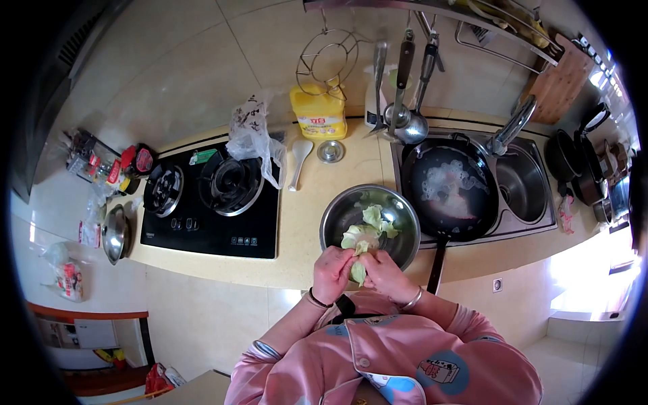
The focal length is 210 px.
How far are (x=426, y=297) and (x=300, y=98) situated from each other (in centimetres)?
55.6

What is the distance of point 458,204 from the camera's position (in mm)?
588

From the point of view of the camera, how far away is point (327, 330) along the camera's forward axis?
30.8cm

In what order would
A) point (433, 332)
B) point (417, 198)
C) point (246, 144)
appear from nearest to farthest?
point (433, 332)
point (246, 144)
point (417, 198)

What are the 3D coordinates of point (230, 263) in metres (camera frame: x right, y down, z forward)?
(-0.319, 0.194, 0.605)

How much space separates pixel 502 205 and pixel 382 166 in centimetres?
46.8

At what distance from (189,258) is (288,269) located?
0.404 m

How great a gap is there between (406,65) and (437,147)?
43.3 cm

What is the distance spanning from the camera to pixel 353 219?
58.6 centimetres

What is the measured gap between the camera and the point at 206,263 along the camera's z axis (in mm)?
616

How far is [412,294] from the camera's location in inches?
12.97

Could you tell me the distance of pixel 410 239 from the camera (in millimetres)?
493

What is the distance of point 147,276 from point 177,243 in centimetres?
158.5

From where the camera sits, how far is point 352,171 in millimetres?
634

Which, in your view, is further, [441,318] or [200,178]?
[200,178]

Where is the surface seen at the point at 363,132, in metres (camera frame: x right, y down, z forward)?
(0.117, -0.236, 0.660)

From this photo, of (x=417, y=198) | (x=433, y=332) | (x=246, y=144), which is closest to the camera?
(x=433, y=332)

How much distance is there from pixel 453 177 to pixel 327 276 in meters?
0.549

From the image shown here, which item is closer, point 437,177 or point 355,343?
point 355,343

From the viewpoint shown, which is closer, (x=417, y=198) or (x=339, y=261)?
(x=339, y=261)

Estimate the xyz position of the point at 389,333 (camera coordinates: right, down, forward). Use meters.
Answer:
(0.087, 0.186, 0.249)

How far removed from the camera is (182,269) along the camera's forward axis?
61.9 centimetres

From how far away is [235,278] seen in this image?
1.921 feet
